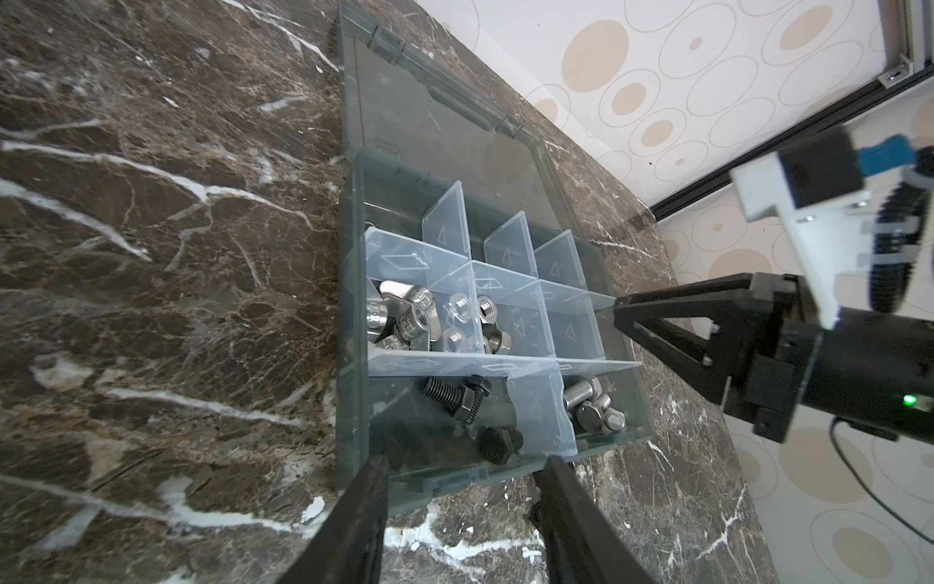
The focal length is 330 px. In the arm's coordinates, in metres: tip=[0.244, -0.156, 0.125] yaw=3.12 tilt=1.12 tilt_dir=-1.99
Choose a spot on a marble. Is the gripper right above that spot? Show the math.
Marble: pixel (173, 165)
Where the gripper would land: (321, 486)
Gap right in the image ≈ -0.112 m
Gap up in the image ≈ 0.149 m
Image right, in the arm's axes = (cos(yaw), sin(yaw)) = (cos(3.12), sin(3.12)) = (-1.000, 0.022)
Image up, in the arm's axes = (-sin(yaw), cos(yaw)) = (-0.022, -1.000)
Move = gap right × image right + gap up × image up = -0.112 × (-1.000, 0.022) + 0.149 × (-0.022, -1.000) = (0.109, -0.151) m
New position = tip + move = (0.244, -0.156) + (0.109, -0.151) = (0.353, -0.307) m
Length of the move = √(0.109² + (-0.151)²) = 0.186 m
Lined up (within 0.02 m)? 0.186 ≥ 0.02, so no
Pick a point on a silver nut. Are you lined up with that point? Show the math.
Silver nut: pixel (614, 418)
Where the gripper would land: (321, 486)
Gap right in the image ≈ 0.239 m
Gap up in the image ≈ 0.050 m
Image right, in the arm's axes = (cos(yaw), sin(yaw)) = (cos(3.12), sin(3.12)) = (-1.000, 0.022)
Image up, in the arm's axes = (-sin(yaw), cos(yaw)) = (-0.022, -1.000)
Move = gap right × image right + gap up × image up = 0.239 × (-1.000, 0.022) + 0.050 × (-0.022, -1.000) = (-0.240, -0.045) m
New position = tip + move = (0.244, -0.156) + (-0.240, -0.045) = (0.004, -0.201) m
Length of the move = √((-0.240)² + (-0.045)²) = 0.244 m
Lined up (within 0.02 m)? 0.244 ≥ 0.02, so no
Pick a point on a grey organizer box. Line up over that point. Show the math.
Grey organizer box: pixel (478, 236)
Where the gripper would land: (321, 486)
Gap right in the image ≈ 0.105 m
Gap up in the image ≈ 0.198 m
Image right, in the arm's axes = (cos(yaw), sin(yaw)) = (cos(3.12), sin(3.12)) = (-1.000, 0.022)
Image up, in the arm's axes = (-sin(yaw), cos(yaw)) = (-0.022, -1.000)
Move = gap right × image right + gap up × image up = 0.105 × (-1.000, 0.022) + 0.198 × (-0.022, -1.000) = (-0.109, -0.196) m
New position = tip + move = (0.244, -0.156) + (-0.109, -0.196) = (0.135, -0.352) m
Length of the move = √((-0.109)² + (-0.196)²) = 0.224 m
Lined up before moving (within 0.02 m)? 0.224 ≥ 0.02, so no
